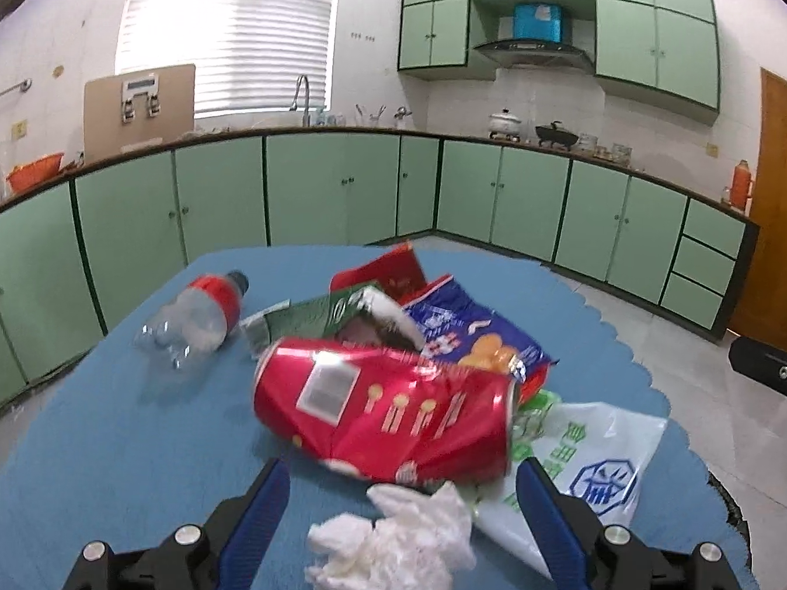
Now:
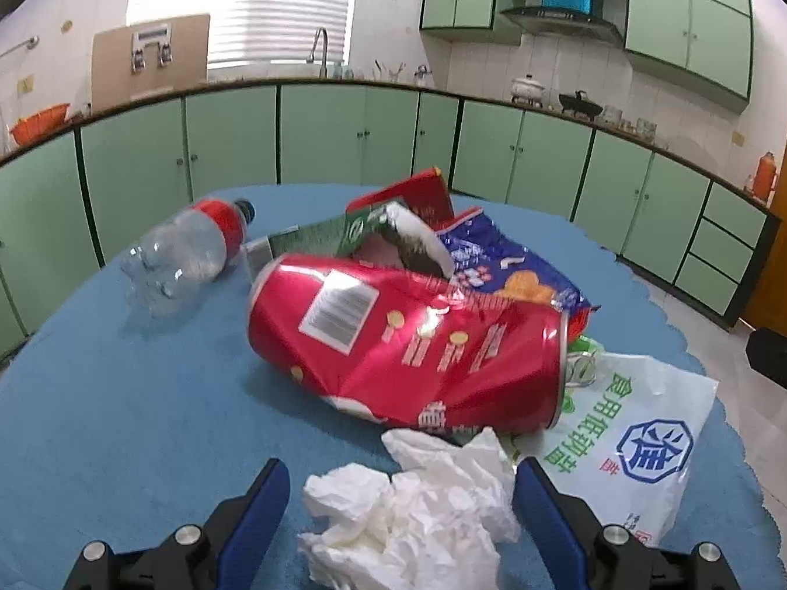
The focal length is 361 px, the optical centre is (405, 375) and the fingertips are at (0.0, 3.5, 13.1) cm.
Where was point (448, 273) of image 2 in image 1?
[419, 346]
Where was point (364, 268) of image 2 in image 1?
[347, 348]
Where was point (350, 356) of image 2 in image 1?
[339, 426]
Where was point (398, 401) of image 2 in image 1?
[379, 461]
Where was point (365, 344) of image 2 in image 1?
[351, 415]
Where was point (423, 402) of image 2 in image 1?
[399, 461]
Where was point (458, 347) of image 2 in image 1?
[428, 413]
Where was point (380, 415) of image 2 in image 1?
[366, 473]
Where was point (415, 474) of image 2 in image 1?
[393, 520]
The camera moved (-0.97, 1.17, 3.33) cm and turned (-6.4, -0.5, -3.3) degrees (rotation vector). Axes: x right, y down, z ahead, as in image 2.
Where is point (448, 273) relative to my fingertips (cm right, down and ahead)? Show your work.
Same point in image 1: (419, 346)
Lens distortion: too large to triangulate
Depth ~ 18.6 cm
Right of the camera ~ 2.3 cm
Down from the camera ~ -5.4 cm
From the fingertips = (right, down, depth) - fingertips = (2.3, -5.4, 18.6) - (0.0, 3.5, 13.1) = (2.3, -8.9, 5.5) cm
If I closed now, would that point be between the fingertips? no
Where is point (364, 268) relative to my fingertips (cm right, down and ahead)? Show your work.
Same point in image 1: (347, 348)
Lens distortion: too large to triangulate
Depth ~ 15.5 cm
Right of the camera ~ -1.8 cm
Down from the camera ~ -4.8 cm
From the fingertips = (right, down, depth) - fingertips = (-1.8, -4.8, 15.5) - (0.0, 3.5, 13.1) = (-1.8, -8.3, 2.4) cm
If I closed now, would that point be between the fingertips? no
